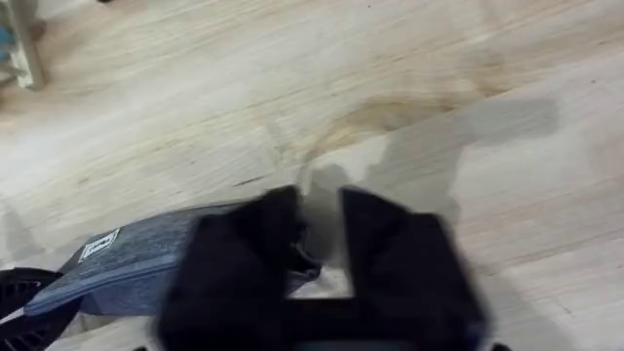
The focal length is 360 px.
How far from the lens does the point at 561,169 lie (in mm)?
285

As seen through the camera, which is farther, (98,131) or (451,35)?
(98,131)

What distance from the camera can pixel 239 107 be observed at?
333 mm

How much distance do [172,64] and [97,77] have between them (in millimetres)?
83

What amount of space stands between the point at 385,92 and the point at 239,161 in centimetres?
14.7

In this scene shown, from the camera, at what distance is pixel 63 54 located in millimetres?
368

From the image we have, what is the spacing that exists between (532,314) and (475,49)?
0.729ft

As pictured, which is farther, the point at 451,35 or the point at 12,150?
the point at 12,150

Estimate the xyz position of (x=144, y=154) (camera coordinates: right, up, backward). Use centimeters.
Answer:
(-16.9, 1.6, -35.0)

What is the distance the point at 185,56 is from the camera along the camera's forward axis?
343mm

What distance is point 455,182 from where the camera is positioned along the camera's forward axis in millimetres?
299

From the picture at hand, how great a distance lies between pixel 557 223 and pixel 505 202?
4.2cm

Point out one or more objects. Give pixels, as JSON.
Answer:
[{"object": "bag", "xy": [136, 258]}]

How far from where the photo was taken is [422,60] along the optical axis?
30.5cm

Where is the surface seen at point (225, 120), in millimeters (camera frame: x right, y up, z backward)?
(-85, 47, -335)

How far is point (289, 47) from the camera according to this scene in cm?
32.6

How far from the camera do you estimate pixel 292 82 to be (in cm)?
32.5
